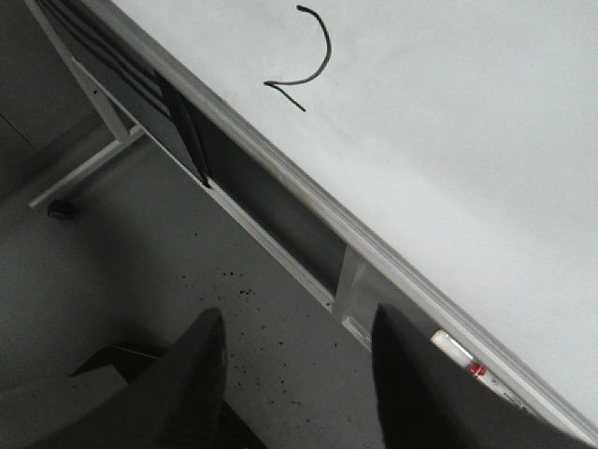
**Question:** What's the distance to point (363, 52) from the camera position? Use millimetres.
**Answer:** The z-distance from the camera to point (363, 52) is 266 mm.

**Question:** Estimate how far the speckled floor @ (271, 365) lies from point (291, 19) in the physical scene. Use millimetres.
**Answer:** The straight-line distance between point (291, 19) and the speckled floor @ (271, 365) is 938 mm.

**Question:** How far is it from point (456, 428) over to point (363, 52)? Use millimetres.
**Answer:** The straight-line distance between point (456, 428) and point (363, 52) is 236 mm.

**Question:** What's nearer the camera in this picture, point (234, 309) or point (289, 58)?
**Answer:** Of point (234, 309) and point (289, 58), the shallower in depth is point (289, 58).

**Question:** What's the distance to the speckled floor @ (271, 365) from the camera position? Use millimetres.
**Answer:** In camera coordinates, the speckled floor @ (271, 365) has a depth of 1091 mm.

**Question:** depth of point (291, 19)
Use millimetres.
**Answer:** In camera coordinates, point (291, 19) has a depth of 288 mm.

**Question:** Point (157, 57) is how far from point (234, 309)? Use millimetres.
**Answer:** Going straight from point (234, 309) to point (157, 57) covers 857 mm.

